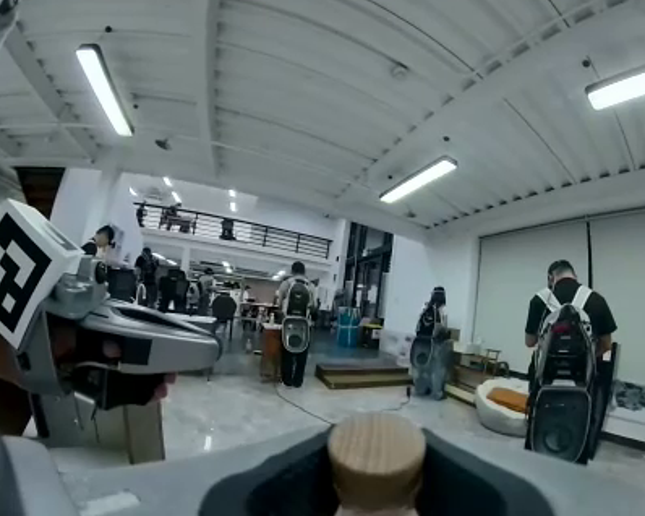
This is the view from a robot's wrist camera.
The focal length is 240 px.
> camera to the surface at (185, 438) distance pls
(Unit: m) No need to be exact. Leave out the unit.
1.52
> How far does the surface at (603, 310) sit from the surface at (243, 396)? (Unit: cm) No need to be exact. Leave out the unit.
338
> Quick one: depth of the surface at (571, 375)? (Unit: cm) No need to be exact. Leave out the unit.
72
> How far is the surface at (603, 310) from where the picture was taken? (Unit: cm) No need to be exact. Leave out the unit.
74
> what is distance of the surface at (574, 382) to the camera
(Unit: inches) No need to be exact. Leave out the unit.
27
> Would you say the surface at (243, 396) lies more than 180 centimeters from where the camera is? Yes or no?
Yes
